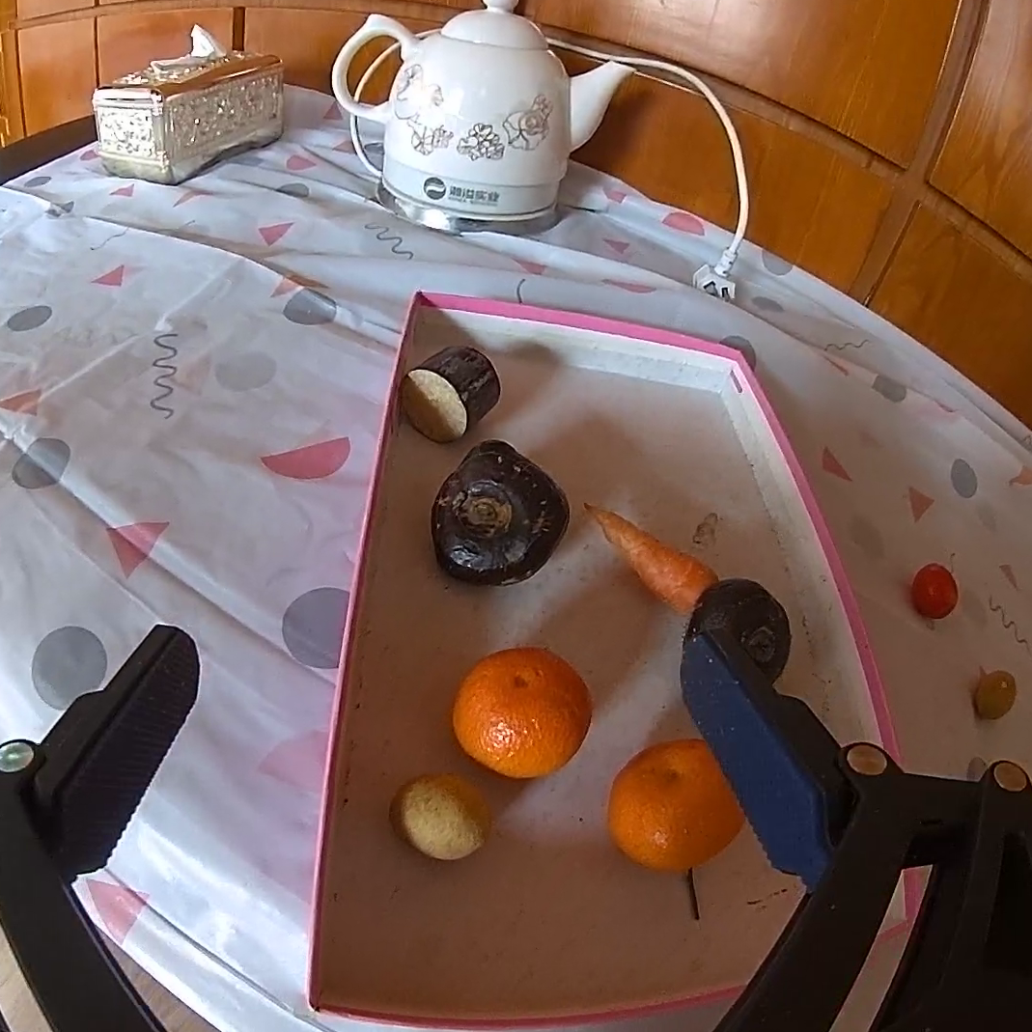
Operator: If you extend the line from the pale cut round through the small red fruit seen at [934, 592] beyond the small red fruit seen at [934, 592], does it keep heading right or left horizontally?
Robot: Right.
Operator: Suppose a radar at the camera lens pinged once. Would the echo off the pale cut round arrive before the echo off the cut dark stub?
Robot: Yes.
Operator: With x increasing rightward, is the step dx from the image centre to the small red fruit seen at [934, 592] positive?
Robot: Yes.
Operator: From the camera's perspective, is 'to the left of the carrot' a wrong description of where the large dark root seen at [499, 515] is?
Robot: No.
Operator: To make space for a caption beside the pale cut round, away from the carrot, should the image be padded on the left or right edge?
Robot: Left.
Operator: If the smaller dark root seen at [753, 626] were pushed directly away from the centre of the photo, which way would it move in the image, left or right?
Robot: Right.
